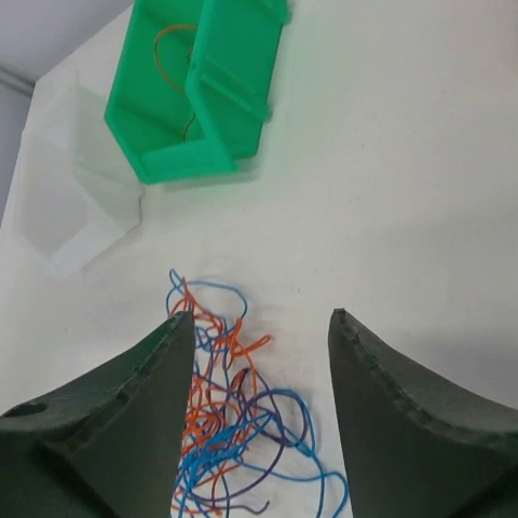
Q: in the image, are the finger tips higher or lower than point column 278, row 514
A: higher
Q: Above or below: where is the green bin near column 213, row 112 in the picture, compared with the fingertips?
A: above
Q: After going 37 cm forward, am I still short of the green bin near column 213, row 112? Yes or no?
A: no
